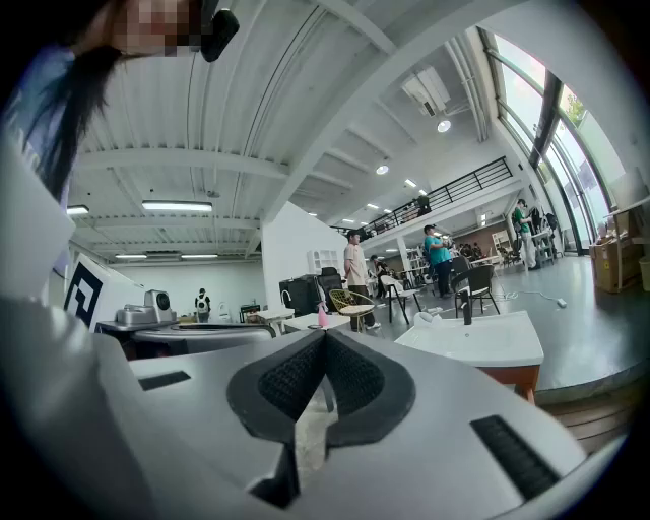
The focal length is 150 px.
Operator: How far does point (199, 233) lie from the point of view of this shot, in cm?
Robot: 355.4 cm.
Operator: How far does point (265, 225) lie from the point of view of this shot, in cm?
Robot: 323.9 cm.
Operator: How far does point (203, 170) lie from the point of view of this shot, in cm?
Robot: 170.3 cm.
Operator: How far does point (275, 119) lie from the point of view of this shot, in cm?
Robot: 133.7 cm.
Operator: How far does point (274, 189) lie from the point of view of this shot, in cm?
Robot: 248.4 cm.
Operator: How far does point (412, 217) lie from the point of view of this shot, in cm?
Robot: 632.1 cm.
